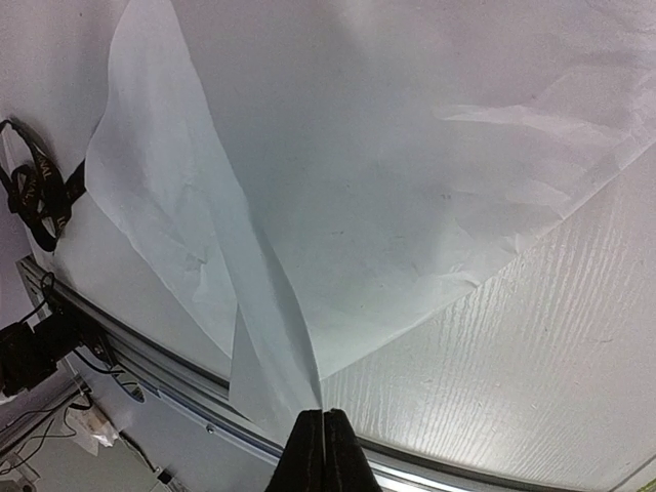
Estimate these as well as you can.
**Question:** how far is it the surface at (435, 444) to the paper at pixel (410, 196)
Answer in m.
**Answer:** about 0.184 metres

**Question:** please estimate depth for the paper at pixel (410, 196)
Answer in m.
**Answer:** about 0.156 metres

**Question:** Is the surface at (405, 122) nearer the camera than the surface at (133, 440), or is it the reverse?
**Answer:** the surface at (405, 122)

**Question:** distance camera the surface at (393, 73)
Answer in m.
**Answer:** about 0.134 metres

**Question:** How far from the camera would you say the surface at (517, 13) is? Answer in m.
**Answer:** about 0.101 metres

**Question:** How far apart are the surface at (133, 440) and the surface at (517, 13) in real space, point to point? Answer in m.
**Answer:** about 0.907 metres

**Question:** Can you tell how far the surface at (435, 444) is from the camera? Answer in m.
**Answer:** about 0.221 metres

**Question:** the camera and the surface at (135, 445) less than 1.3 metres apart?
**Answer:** yes

